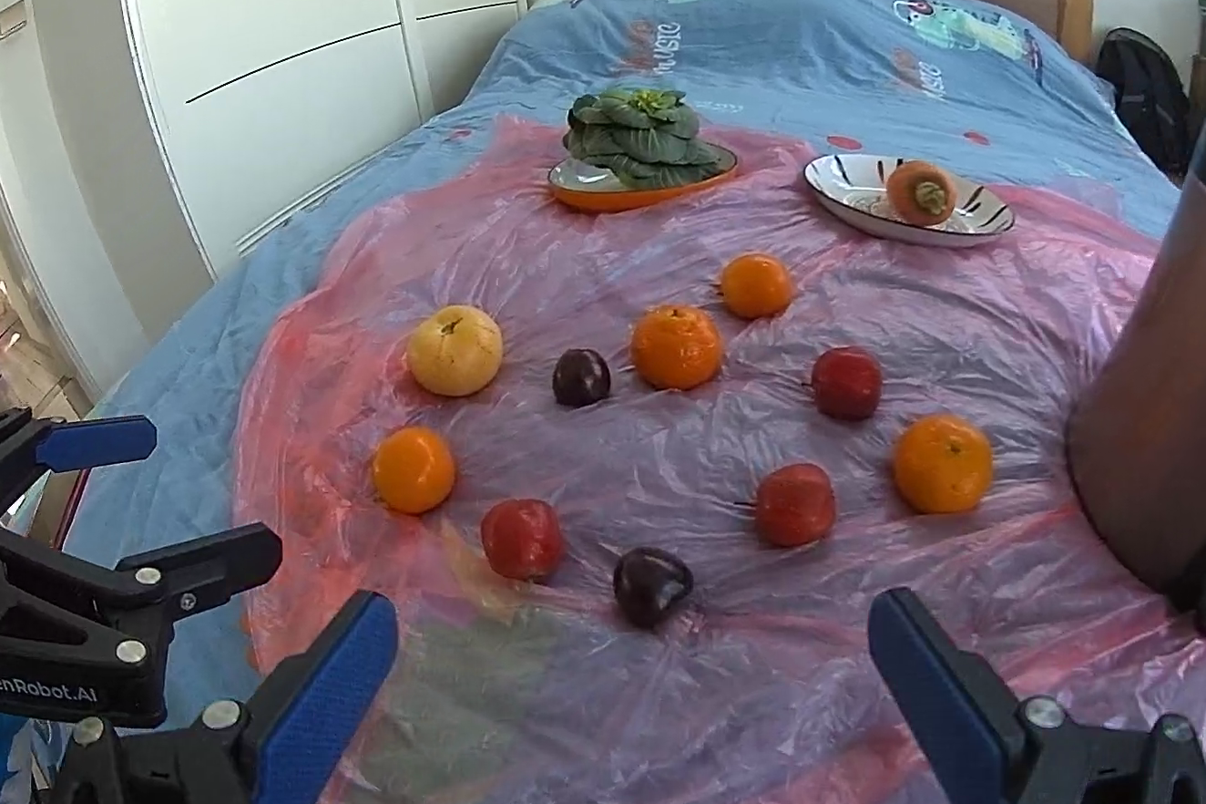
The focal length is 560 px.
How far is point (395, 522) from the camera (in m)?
0.233
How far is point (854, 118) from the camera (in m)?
0.631
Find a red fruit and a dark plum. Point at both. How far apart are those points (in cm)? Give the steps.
Red fruit: pixel (520, 538), depth ~ 20.6 cm
Dark plum: pixel (650, 587), depth ~ 19.3 cm
Offset across the image ~ 5.1 cm
Depth offset = 20.6 - 19.3 = 1.3 cm
Total distance = sqrt(offset across the image**2 + depth offset**2) = sqrt(5.1**2 + 1.3**2) = 5.3 cm
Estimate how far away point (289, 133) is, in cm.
85.6
